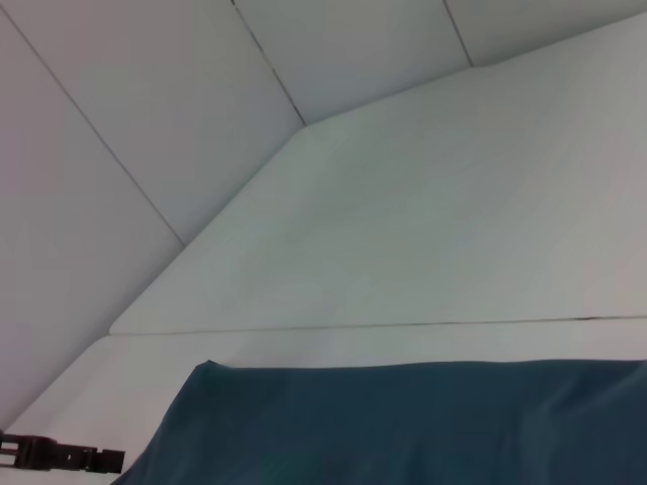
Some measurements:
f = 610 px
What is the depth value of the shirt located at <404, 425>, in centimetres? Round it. roughly 43cm
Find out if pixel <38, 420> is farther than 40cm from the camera yes
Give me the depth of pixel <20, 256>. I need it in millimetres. roughly 879mm
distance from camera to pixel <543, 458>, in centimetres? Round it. roughly 35cm
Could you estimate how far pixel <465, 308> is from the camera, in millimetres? roughly 501mm
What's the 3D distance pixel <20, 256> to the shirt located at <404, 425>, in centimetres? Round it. roughly 68cm
